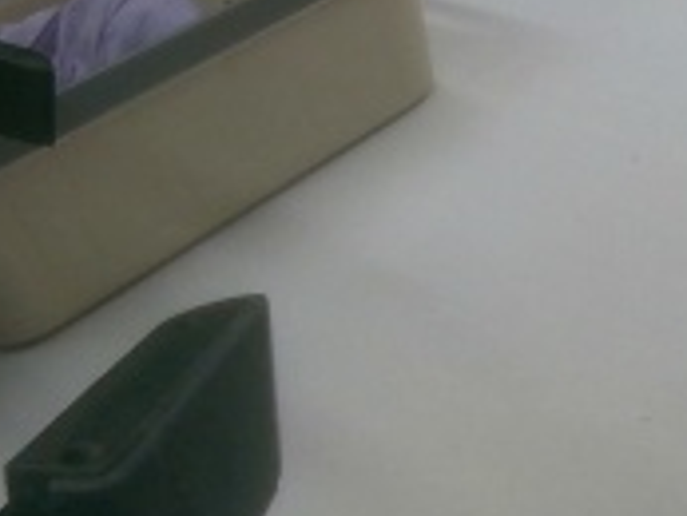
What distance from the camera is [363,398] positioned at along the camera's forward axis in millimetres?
294

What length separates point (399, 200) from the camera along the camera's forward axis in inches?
15.03

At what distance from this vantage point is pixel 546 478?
0.806ft

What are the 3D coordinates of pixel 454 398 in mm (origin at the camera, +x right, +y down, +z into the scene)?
(37, 46, 281)

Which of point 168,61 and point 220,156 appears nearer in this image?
point 168,61

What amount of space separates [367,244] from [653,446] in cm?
15.8

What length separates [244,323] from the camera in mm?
81

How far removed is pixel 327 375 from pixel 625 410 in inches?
4.19

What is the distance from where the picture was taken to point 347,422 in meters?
0.29

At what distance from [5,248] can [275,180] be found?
0.12m

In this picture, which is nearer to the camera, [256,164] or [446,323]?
[446,323]

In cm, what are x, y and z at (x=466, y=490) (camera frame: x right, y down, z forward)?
(3.7, 6.9, 25.2)

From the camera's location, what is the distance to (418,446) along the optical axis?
270 mm

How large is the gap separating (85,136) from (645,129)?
228mm

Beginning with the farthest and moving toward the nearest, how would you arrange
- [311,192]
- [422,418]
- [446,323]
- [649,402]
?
[311,192], [446,323], [422,418], [649,402]

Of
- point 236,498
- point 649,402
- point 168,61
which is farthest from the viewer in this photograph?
point 168,61

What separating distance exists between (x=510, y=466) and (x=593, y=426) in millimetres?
28

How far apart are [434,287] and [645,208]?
0.291 ft

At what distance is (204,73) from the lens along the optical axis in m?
0.36

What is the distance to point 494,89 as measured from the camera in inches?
17.01

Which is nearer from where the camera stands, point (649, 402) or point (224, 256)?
point (649, 402)

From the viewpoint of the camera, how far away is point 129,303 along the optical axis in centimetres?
38.0

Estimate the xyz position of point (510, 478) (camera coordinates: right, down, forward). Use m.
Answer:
(0.049, 0.065, 0.250)
